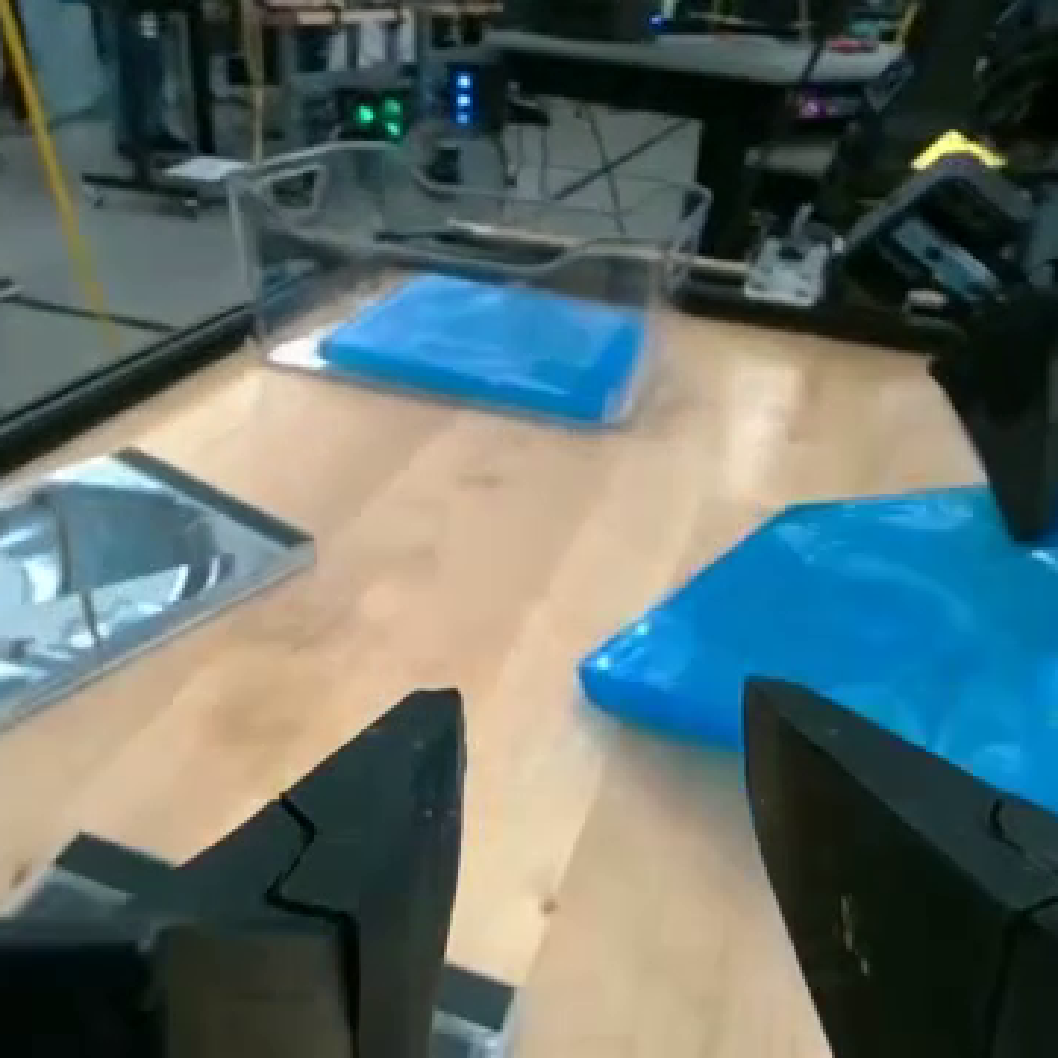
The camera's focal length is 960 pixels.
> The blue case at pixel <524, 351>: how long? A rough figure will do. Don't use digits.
seventeen centimetres
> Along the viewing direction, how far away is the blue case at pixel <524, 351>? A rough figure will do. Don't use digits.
fifty-six centimetres
